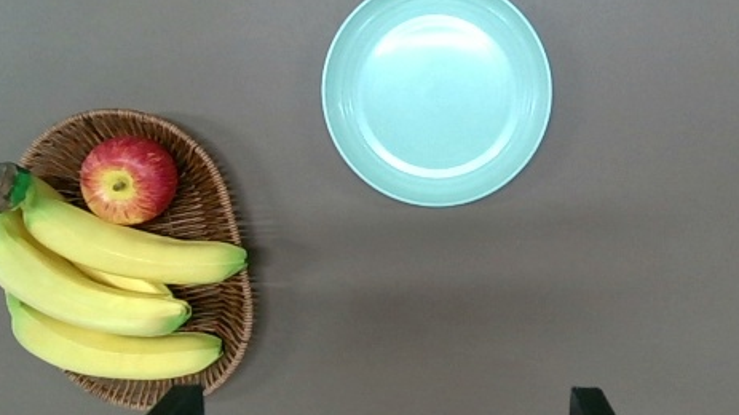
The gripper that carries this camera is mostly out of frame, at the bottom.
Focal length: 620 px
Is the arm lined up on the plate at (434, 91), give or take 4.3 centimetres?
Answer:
No.
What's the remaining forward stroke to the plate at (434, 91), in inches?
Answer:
15.4 inches.
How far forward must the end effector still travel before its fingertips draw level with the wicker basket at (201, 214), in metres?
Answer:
0.394 metres.
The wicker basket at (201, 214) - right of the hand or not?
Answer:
No.
